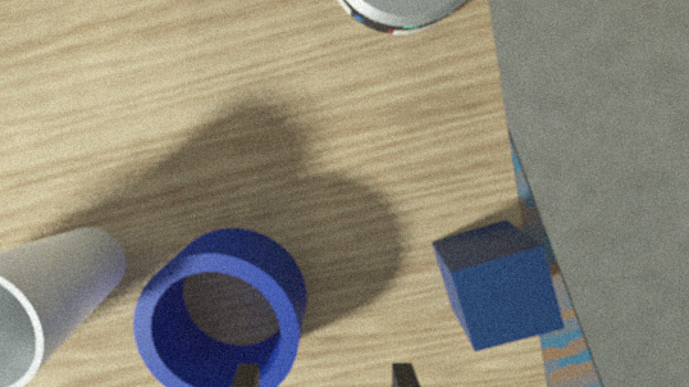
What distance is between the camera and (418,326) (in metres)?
0.281

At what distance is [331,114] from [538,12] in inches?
40.93

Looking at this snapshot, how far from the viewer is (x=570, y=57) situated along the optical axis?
108.2 cm

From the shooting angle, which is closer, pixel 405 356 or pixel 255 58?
pixel 255 58

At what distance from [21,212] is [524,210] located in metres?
0.335

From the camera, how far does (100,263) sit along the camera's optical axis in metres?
0.239

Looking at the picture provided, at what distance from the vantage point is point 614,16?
3.482 feet

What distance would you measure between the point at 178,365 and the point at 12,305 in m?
0.104

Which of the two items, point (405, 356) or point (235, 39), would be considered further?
point (405, 356)

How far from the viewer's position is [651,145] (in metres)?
1.133

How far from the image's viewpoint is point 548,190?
1158 millimetres

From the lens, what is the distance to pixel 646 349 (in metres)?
1.262

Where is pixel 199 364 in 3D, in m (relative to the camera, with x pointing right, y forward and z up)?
(-0.093, 0.254, -0.109)

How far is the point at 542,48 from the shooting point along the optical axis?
107.7 centimetres

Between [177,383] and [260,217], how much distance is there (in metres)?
0.110

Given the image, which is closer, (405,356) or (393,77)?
(393,77)

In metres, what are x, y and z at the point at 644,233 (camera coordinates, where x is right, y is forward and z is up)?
(0.833, 1.186, -0.111)
